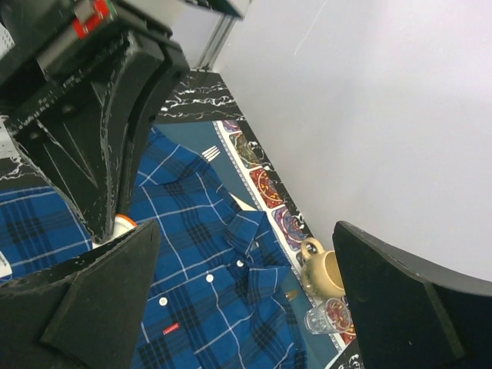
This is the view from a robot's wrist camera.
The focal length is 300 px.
Quick sanity check: is the plaid cloth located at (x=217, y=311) closer than 20 cm to the end effector tips? Answer yes or no. -> No
